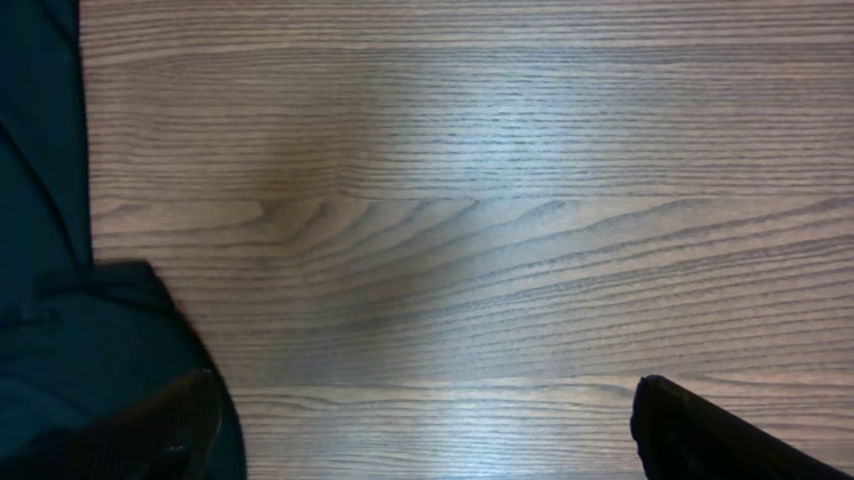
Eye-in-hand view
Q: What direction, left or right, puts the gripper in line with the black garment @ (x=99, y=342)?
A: left
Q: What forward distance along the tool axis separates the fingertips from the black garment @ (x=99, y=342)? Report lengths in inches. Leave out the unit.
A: 5.5
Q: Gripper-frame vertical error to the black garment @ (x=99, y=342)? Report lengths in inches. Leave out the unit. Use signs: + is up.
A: -3.9
